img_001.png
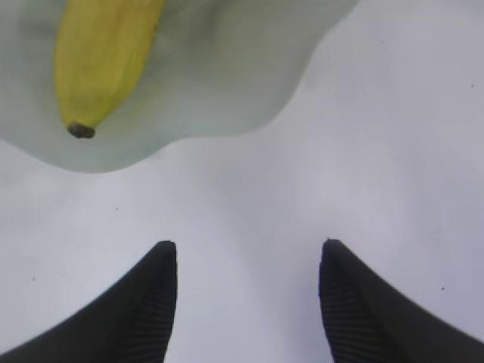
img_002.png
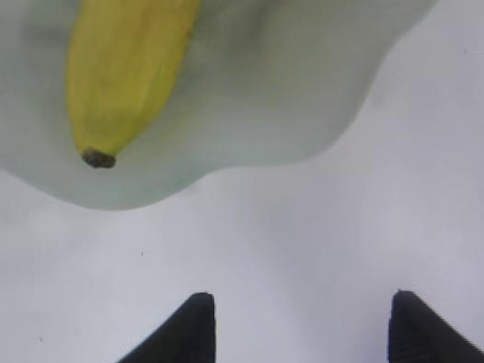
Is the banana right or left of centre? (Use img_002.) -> left
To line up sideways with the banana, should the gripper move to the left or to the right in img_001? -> left
